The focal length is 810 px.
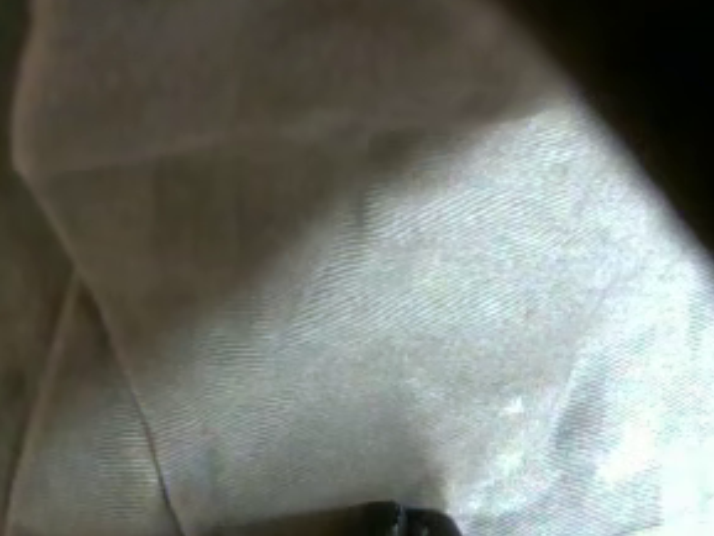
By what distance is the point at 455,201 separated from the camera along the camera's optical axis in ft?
0.297

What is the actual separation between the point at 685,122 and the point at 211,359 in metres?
0.061

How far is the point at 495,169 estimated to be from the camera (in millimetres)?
90

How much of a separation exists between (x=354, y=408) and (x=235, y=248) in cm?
2.4

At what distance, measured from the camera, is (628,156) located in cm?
9.1

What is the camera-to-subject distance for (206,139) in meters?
0.085

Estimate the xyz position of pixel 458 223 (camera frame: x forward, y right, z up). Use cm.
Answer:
(9.1, 1.2, 0.5)

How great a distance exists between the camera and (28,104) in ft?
0.268

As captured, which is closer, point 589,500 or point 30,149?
point 30,149

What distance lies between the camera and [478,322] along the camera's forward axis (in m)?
0.095

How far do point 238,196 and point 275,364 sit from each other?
0.020 meters

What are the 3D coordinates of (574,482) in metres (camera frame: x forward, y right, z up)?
(0.103, 0.028, -0.028)

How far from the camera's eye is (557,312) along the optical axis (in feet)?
0.315

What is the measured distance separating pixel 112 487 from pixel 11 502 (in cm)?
1.1

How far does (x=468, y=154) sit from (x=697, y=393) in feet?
0.149

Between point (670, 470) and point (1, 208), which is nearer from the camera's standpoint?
point (1, 208)

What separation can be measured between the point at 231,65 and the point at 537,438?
58mm

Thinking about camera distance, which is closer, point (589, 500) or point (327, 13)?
point (327, 13)

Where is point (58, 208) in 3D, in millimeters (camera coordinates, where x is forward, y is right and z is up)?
(85, -31, 6)

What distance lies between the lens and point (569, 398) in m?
0.099

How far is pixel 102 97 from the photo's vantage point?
0.271 ft
